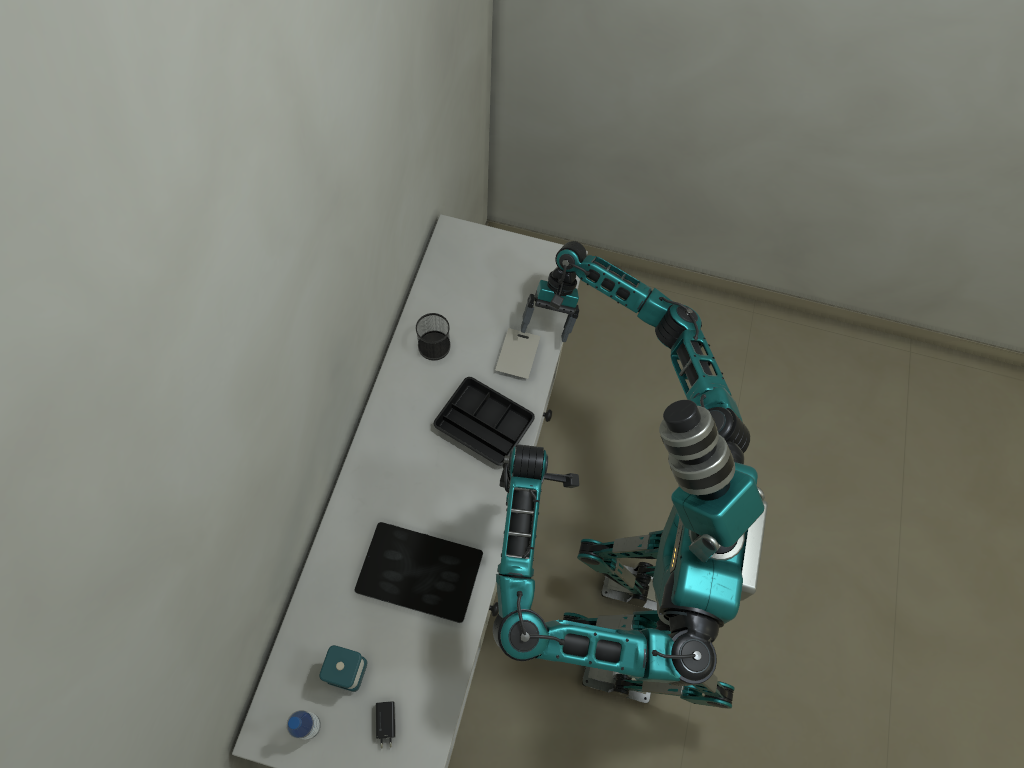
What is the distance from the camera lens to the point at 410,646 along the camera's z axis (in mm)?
1700

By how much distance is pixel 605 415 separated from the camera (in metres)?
2.83

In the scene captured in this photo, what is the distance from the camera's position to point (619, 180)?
2692 millimetres

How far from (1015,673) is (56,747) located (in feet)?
8.81

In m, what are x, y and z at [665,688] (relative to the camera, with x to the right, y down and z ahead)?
(0.418, 0.829, 2.165)

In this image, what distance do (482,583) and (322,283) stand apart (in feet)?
2.48

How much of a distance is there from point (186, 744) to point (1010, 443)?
2807 millimetres

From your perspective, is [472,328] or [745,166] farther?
[745,166]

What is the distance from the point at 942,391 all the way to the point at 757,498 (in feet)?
6.45

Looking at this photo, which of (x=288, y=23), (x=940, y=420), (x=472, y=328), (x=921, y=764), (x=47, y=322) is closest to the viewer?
(x=47, y=322)

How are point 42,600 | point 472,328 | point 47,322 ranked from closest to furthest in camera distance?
1. point 47,322
2. point 42,600
3. point 472,328

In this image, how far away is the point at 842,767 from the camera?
7.775 feet

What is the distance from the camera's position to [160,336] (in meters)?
0.94

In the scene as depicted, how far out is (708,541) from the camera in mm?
1350

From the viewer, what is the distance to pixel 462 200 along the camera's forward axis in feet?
8.22

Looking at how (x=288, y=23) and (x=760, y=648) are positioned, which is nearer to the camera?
(x=288, y=23)

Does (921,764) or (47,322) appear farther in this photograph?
(921,764)

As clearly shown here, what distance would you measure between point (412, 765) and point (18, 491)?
111.0 centimetres

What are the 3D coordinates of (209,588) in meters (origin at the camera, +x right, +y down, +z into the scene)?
(-0.489, 0.330, 1.285)

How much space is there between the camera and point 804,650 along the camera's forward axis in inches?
98.83

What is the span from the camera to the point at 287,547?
1642 millimetres

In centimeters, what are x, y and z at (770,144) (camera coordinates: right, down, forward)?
(77.4, -71.7, 238.3)

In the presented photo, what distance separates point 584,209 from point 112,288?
2227mm
